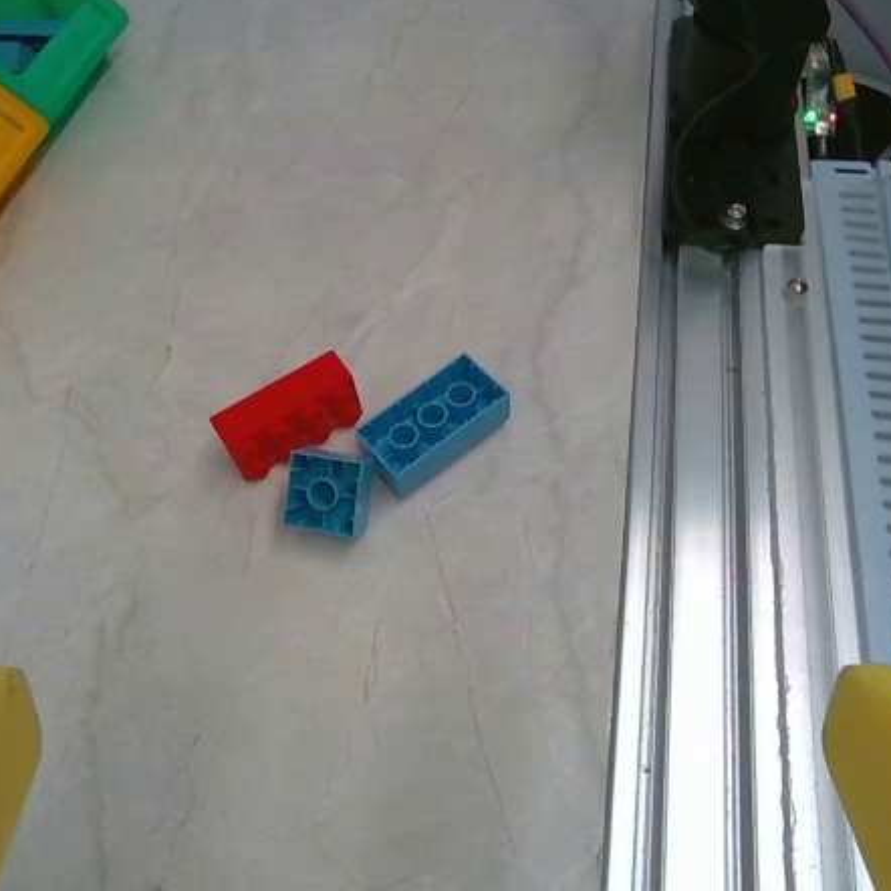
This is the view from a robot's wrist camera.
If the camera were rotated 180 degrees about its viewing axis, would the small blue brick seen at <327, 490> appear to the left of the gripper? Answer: no
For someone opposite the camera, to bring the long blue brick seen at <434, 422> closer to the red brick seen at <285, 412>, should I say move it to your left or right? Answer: right
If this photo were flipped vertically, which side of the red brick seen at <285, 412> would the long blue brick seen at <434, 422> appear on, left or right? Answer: right
